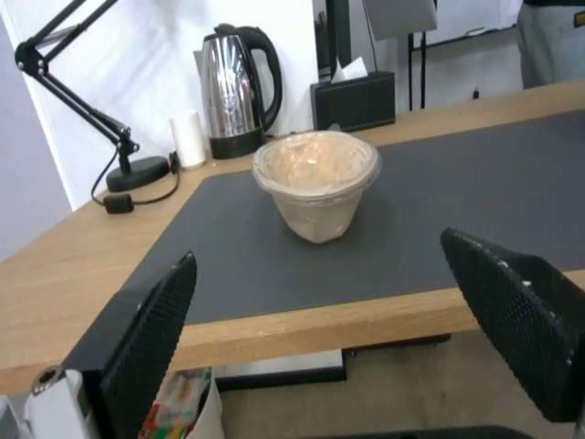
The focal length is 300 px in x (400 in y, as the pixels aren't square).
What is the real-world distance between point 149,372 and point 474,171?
47.2 cm

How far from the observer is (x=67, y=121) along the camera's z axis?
0.858 metres

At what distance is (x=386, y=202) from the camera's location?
1.291ft

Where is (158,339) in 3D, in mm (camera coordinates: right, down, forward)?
(-39, 24, 84)

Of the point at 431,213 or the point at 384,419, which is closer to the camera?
the point at 431,213

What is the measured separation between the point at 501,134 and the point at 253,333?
1.807 feet

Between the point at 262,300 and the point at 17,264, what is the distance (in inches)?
16.40

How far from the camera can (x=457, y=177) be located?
425mm

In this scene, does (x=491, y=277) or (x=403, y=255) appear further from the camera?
(x=403, y=255)

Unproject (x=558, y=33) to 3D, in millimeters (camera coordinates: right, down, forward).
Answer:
(842, -465, 934)

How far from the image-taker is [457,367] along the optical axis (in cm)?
120.0

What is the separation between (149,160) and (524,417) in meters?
1.342

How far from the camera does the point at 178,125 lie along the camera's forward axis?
0.686 m

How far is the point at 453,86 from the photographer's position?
2621 millimetres

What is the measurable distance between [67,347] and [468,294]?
0.312 m

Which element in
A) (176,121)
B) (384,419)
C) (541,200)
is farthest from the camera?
(384,419)

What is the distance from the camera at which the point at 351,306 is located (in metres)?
0.244

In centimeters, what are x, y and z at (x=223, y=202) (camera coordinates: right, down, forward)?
(-11.6, -3.0, 49.2)

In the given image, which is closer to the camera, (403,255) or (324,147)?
(403,255)

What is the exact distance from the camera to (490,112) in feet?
2.212

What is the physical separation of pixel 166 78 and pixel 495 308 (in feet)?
2.995

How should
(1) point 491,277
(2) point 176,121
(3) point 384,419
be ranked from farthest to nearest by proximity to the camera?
(3) point 384,419, (2) point 176,121, (1) point 491,277

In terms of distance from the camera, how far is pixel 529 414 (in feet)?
3.357
